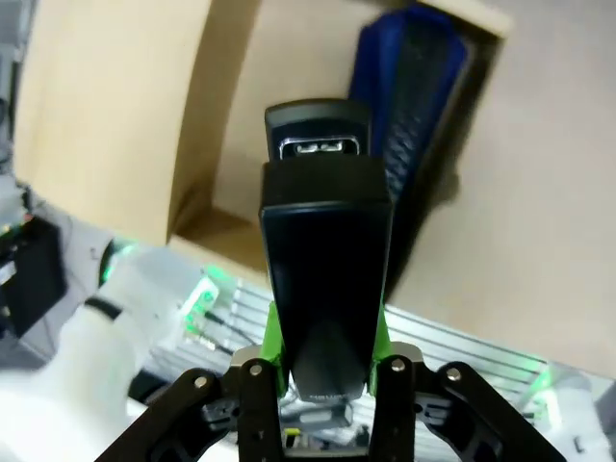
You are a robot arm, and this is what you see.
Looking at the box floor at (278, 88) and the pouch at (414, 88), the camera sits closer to the pouch.
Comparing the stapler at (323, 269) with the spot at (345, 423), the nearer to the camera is the stapler at (323, 269).
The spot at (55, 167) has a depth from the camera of 0.25 m.
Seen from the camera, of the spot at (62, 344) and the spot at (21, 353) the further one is the spot at (21, 353).
